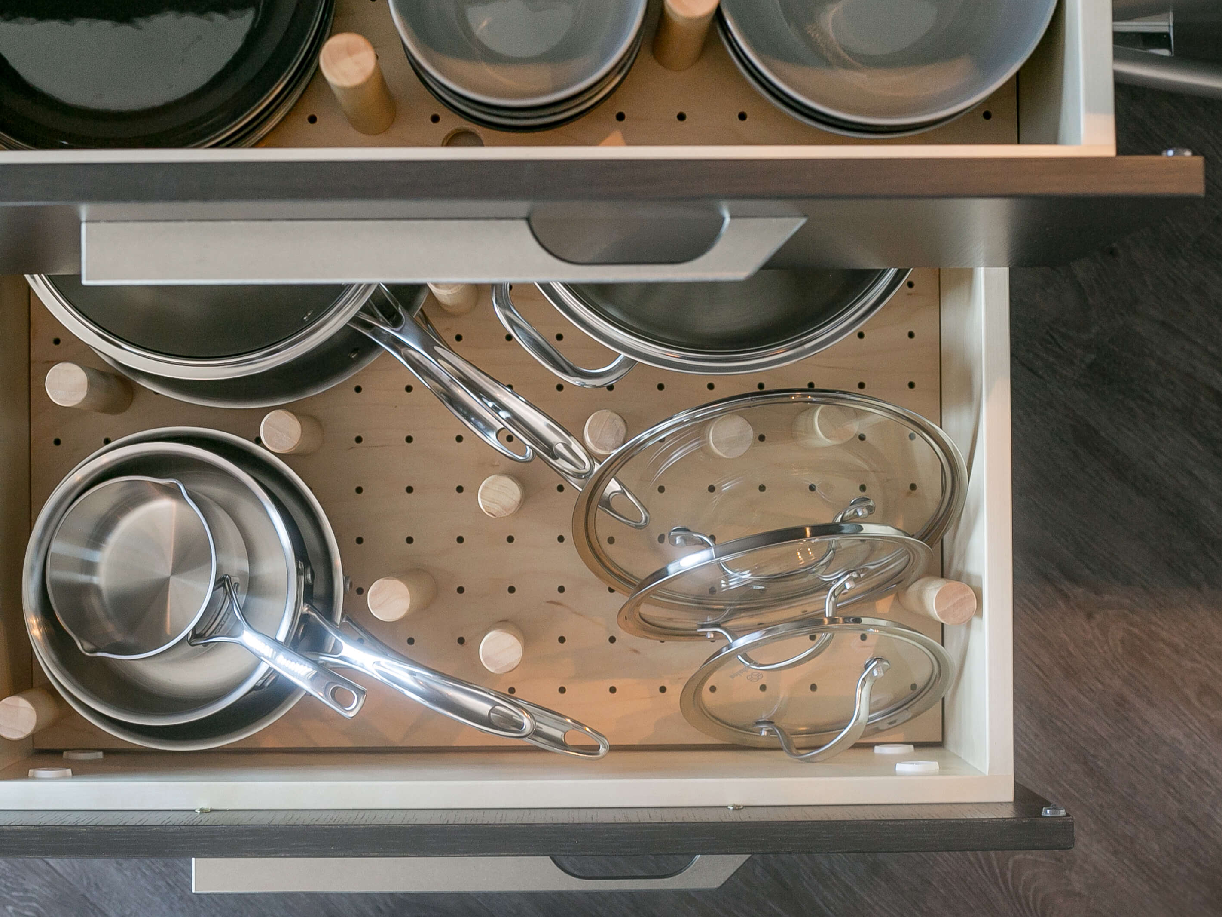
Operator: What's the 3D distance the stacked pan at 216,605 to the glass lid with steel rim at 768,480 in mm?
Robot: 362 millimeters
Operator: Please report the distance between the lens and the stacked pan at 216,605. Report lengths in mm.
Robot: 726 millimeters
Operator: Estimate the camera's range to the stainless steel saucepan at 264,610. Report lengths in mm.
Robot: 749 millimeters
